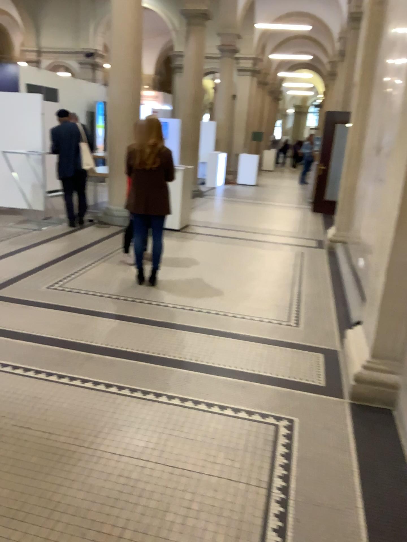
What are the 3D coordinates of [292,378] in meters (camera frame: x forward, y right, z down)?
(3.04, 0.59, 0.73)

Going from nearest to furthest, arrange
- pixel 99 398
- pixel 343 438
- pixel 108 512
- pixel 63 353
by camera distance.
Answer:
pixel 108 512, pixel 343 438, pixel 99 398, pixel 63 353

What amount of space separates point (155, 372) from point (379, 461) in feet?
4.65

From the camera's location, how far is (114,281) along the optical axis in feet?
15.1

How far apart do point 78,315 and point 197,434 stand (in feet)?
5.87

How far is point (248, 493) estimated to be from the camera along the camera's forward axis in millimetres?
2039

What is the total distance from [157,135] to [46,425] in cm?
284

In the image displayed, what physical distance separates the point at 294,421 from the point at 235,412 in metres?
0.34

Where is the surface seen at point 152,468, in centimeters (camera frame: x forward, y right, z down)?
(214, -24, 94)

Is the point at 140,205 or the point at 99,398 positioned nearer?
the point at 99,398

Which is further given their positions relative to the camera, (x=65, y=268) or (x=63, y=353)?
(x=65, y=268)

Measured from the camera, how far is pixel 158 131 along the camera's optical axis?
432 centimetres

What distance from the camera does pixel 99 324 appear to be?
12.0 feet

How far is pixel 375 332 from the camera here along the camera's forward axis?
2.84 metres

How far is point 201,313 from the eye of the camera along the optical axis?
158 inches

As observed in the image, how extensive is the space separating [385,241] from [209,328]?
1570 mm

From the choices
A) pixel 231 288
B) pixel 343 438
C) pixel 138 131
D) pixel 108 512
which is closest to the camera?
pixel 108 512

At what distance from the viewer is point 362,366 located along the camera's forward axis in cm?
287

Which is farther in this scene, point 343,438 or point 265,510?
point 343,438

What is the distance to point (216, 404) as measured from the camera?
2.68 metres

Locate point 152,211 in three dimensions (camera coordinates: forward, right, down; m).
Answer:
(4.41, -0.50, -0.56)

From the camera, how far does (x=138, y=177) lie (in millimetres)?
4293

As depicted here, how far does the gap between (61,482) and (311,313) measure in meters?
2.78
